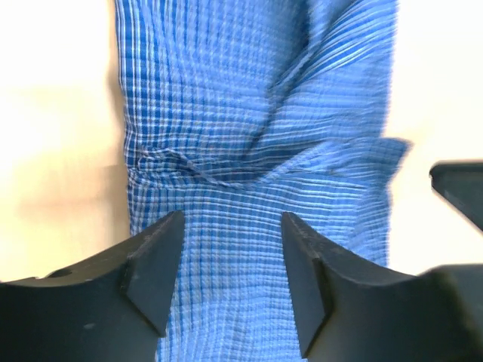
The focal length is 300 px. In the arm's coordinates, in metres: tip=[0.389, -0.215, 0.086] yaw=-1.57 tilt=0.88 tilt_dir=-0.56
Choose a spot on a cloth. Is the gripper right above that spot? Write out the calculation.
Cloth: at (255, 97)
Spot straight below the gripper: (193, 199)
Error right in the picture ≈ 0.049 m
Error up in the picture ≈ 0.066 m
Picture right, in the arm's axes = (cos(yaw), sin(yaw)) = (cos(-1.57), sin(-1.57)) = (0.001, -1.000)
Picture up, in the arm's axes = (-sin(yaw), cos(yaw)) = (1.000, 0.001)
Move = error right × picture right + error up × picture up = 0.049 × (0.001, -1.000) + 0.066 × (1.000, 0.001) = (0.066, -0.049) m
New position = tip + move = (0.389, -0.215) + (0.066, -0.049) = (0.455, -0.264) m
Length of the move = √(0.066² + (-0.049)²) = 0.082 m
Lined up (within 0.02 m)? 0.082 ≥ 0.02, so no
